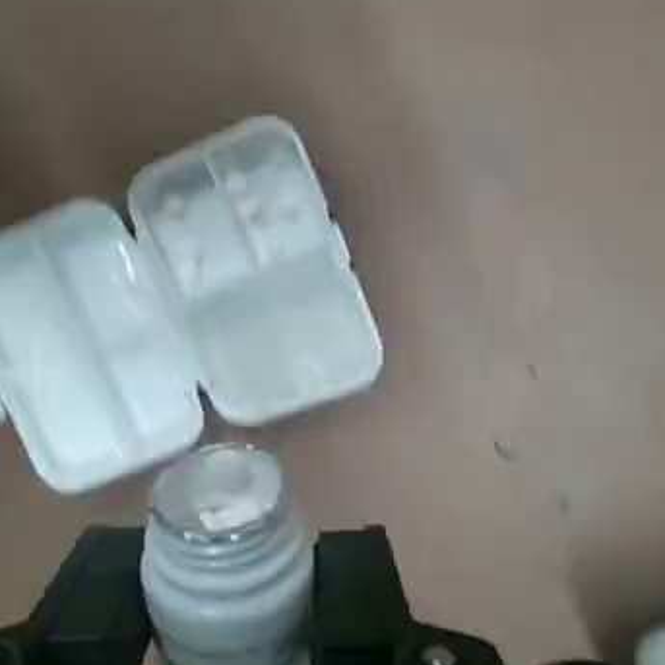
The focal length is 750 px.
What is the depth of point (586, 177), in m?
0.293
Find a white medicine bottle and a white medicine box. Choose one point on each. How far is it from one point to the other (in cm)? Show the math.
White medicine bottle: at (223, 619), depth ≈ 11.7 cm
White medicine box: at (171, 305), depth ≈ 30.4 cm
Gap in the image plane ≈ 6.5 cm
Depth gap = 30.4 - 11.7 = 18.7 cm
Distance = √(gap in the image plane² + depth gap²) = √(6.5² + 18.7²) = 19.8 cm
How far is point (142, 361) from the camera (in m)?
0.311
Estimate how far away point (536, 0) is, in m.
0.282
